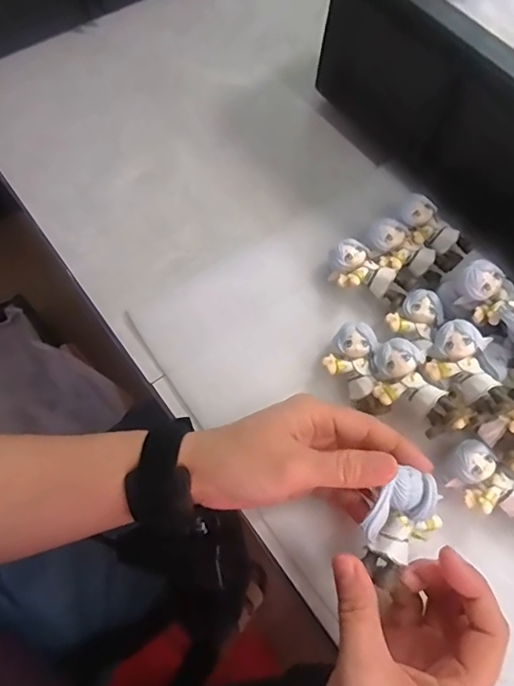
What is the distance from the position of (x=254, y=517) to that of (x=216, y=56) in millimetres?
410

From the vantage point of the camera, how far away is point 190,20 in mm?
504

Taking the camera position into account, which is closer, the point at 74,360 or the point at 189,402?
the point at 189,402

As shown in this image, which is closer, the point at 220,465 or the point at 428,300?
the point at 220,465

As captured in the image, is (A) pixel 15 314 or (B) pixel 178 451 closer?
(B) pixel 178 451

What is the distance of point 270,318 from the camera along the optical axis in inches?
14.49

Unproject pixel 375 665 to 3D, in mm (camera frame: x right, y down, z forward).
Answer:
(55, 148, 238)

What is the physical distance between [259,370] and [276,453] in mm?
90

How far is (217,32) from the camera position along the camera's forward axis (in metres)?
0.495

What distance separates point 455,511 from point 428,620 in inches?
2.76

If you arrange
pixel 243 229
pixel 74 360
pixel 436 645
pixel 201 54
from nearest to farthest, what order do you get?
pixel 436 645 < pixel 243 229 < pixel 201 54 < pixel 74 360

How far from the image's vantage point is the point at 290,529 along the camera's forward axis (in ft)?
1.025

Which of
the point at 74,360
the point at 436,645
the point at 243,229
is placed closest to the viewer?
the point at 436,645

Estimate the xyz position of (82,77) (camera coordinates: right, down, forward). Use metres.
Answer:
(-0.158, -0.241, 0.469)

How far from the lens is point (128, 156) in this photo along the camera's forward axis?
438mm

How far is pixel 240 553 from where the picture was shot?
62.0 cm

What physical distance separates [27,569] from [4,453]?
0.229 m

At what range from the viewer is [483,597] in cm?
24.1

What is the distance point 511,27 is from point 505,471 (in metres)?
0.399

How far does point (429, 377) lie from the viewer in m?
0.315

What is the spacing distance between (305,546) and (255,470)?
6.9cm

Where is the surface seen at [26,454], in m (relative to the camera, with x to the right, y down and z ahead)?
(-0.134, 0.065, 0.303)

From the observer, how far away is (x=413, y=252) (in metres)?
0.369
